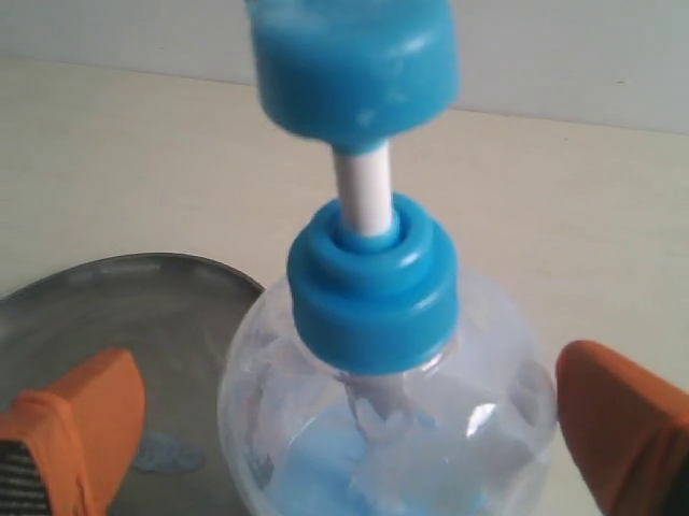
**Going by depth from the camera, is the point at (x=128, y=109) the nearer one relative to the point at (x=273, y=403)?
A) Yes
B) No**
B

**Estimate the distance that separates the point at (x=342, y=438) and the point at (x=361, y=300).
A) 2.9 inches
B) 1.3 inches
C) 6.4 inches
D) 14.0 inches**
B

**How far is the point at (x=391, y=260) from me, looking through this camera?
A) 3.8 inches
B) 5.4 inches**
A

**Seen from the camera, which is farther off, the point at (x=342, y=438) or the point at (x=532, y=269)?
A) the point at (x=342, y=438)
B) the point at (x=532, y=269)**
B

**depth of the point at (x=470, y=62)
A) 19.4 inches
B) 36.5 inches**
A

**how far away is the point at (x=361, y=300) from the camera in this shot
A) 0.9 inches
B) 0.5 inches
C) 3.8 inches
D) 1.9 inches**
C

